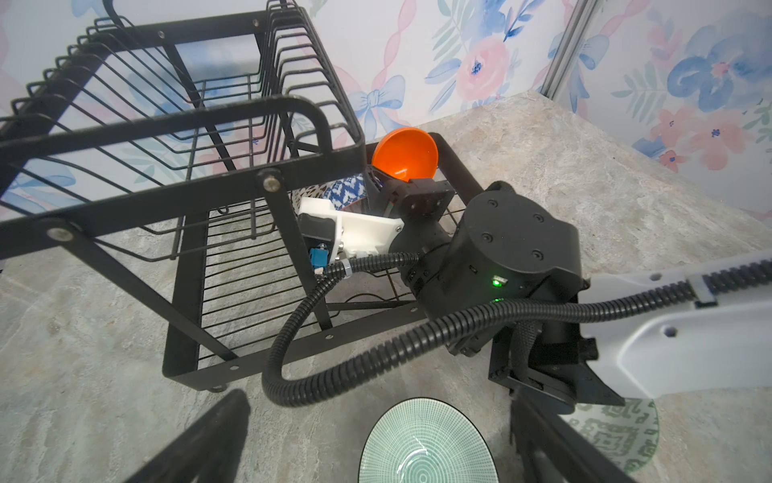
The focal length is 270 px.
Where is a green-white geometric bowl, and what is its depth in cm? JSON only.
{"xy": [424, 445], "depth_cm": 27.3}
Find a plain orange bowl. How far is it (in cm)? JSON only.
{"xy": [405, 155], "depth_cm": 43.7}
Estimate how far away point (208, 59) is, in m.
0.39
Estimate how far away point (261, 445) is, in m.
0.28
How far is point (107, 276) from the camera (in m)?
0.15
